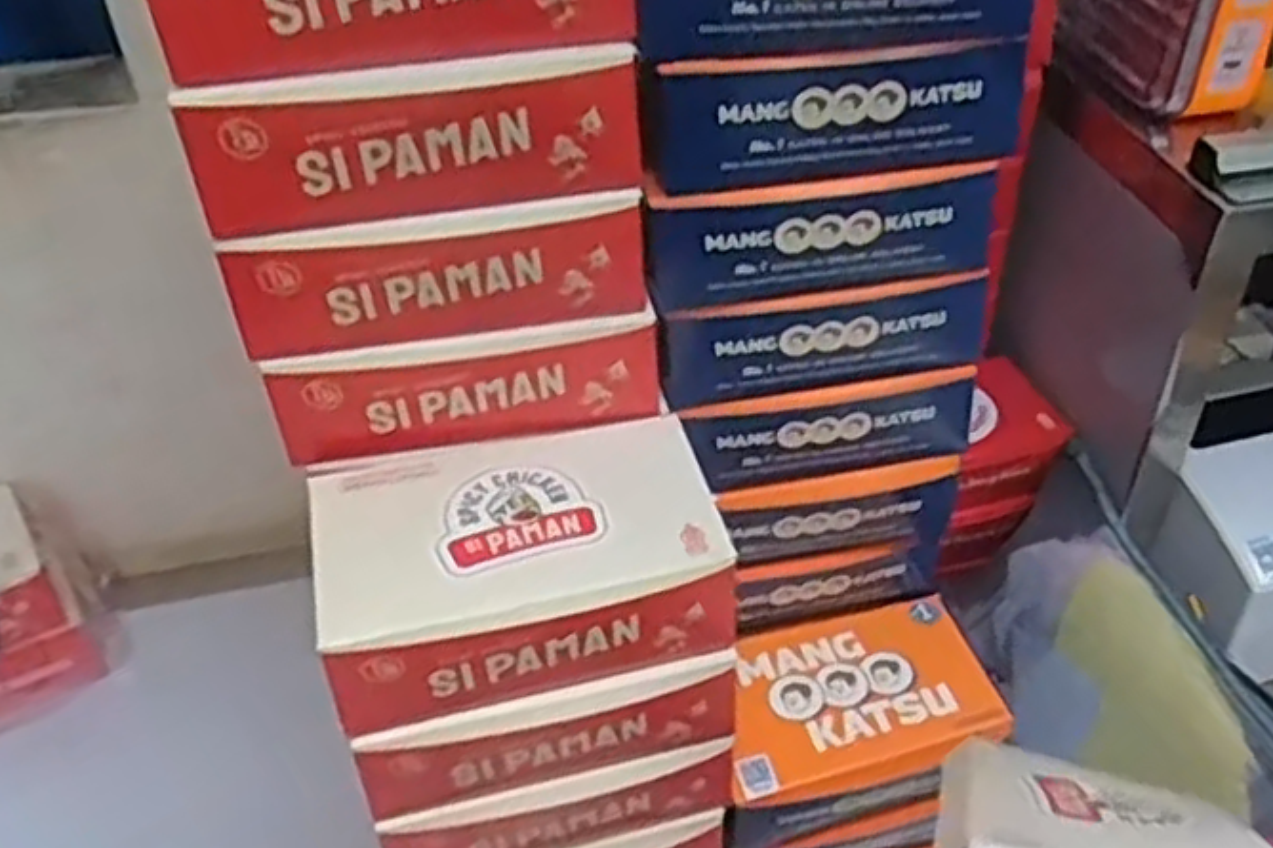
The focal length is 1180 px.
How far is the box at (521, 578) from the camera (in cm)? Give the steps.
Opposite edges: (315, 627), (727, 529)
True size ≈ 19.8 cm
Size in pixels = √((727 - 315)² + (627 - 529)²) = 423 px
Depth = focal length · true size / size in pixels = 1180 · 19.8 / 423 = 55.2 cm
